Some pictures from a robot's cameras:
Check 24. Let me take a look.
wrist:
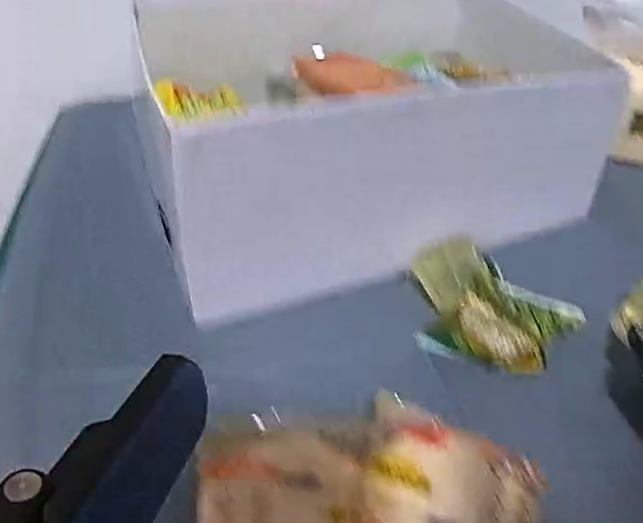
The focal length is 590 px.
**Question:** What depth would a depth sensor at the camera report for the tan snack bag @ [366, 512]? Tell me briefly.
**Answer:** Maybe 21.7 centimeters.

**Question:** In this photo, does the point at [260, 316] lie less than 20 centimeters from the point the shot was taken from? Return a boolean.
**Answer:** false

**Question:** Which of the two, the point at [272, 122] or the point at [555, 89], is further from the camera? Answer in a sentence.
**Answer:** The point at [555, 89] is deeper.

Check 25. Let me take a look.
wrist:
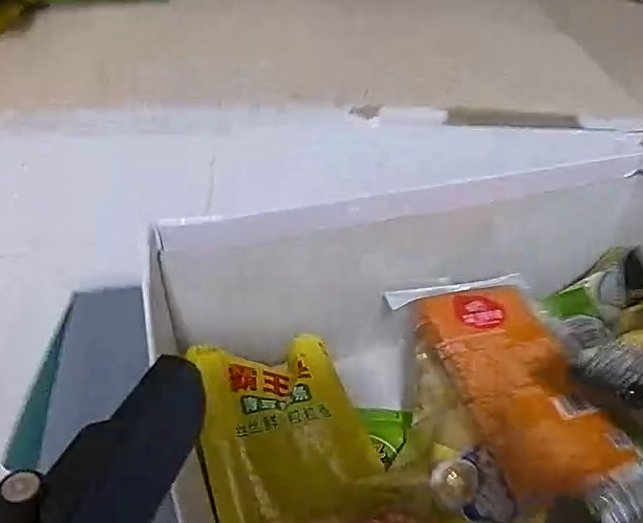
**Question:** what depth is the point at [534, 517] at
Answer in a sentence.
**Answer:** It's about 21.7 centimeters away.

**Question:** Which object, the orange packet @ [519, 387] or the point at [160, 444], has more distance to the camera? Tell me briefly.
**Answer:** the orange packet @ [519, 387]

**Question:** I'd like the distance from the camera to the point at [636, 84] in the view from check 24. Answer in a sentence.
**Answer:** It's roughly 42.1 centimeters from the lens.

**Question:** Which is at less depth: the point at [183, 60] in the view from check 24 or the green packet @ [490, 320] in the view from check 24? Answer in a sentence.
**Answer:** The green packet @ [490, 320] in the view from check 24 is closest.

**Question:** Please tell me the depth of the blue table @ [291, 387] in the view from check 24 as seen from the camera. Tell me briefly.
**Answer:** Around 28.8 centimeters.

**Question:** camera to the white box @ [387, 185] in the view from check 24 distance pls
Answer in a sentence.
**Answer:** Its depth is about 29.8 centimeters.

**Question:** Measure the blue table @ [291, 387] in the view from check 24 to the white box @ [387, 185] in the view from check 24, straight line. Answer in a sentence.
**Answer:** I get 11.3 centimeters.

